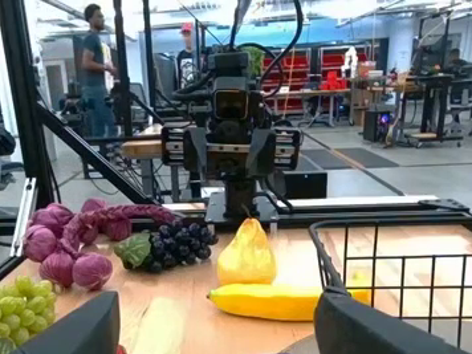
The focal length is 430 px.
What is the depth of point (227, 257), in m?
0.53
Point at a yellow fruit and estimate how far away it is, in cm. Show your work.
Position in the image: (275, 302)
Edges: (263, 318), (265, 284)
Span in pixels = √((265 - 263)² + (318 - 284)²) = 34 px
Actual span ≈ 3.6 cm
Depth = focal length × actual span / span in pixels = 430 × 3.6 / 34 = 45.5 cm
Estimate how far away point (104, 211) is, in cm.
74.8
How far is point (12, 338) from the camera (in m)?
0.44
